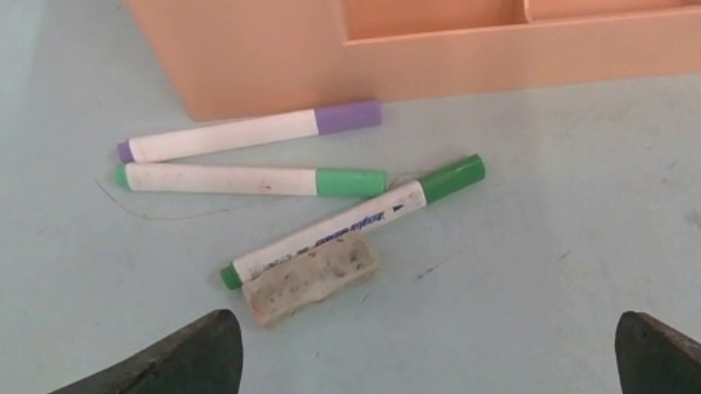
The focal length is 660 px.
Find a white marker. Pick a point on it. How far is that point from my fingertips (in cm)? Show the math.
Where the fingertips would meet: pixel (423, 331), depth ≈ 14.9 cm
White marker: pixel (329, 119), depth ≈ 30.7 cm
Ahead = object depth − fingertip depth = 30.7 − 14.9 = 15.8 cm
Right of the fingertips ≈ -4.5 cm
Down from the fingertips ≈ -7.9 cm
Total distance = √(ahead² + right² + down²) = √(15.8² + (-4.5)² + (-7.9)²) = 18.2 cm
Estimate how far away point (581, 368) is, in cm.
26.3
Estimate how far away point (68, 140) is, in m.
0.317
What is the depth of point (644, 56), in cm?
31.1
